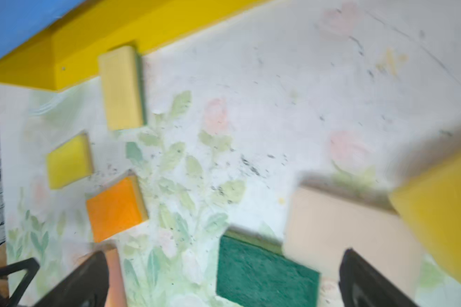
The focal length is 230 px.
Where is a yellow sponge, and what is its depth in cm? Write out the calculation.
Location: (70, 159)
Edge pixels: (61, 146), (76, 180)
Size in pixels = sqrt((76 - 61)**2 + (180 - 146)**2) = 37 px
Actual size ~ 6.9 cm
Depth = focal length * actual size / size in pixels = 230 * 6.9 / 37 = 42.9 cm
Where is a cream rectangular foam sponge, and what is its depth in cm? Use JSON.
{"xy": [331, 225], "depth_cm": 22.7}
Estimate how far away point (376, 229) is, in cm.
20.9
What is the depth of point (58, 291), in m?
0.070
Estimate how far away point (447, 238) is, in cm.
17.9
